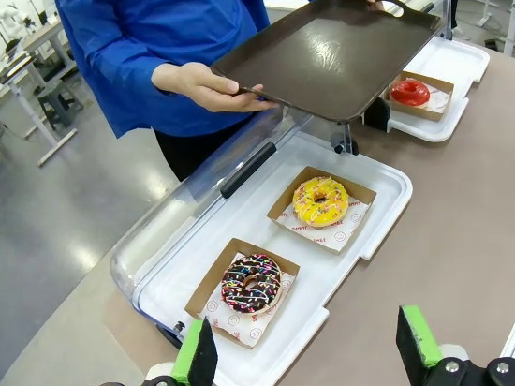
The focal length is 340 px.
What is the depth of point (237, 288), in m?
0.494
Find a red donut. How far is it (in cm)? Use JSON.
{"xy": [412, 94], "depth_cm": 67.5}
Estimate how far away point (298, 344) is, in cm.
44.3
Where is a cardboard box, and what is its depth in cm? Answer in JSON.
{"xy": [359, 192], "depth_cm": 57.4}
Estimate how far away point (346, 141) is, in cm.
59.1
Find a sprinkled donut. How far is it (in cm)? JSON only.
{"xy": [250, 286], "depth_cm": 49.2}
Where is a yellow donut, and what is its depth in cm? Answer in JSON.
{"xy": [321, 200], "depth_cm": 57.5}
